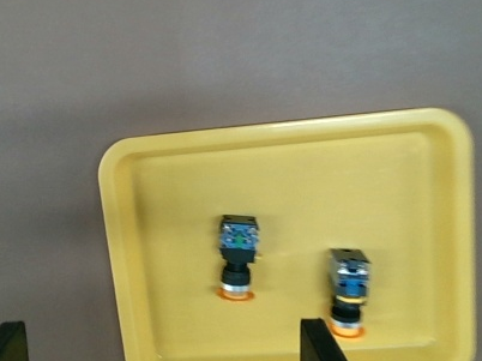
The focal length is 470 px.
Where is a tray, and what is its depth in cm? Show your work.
Position in the image: (168, 229)
Endpoints: (113, 276), (474, 242)
Apparent size = √((474 - 113)² + (276 - 242)²) = 363 px
Actual size ≈ 33.4 cm
Distance = focal length × actual size / apparent size = 470 × 33.4 / 363 = 43.2 cm
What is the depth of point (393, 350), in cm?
46.2
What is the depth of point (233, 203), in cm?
45.5
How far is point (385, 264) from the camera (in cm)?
45.1
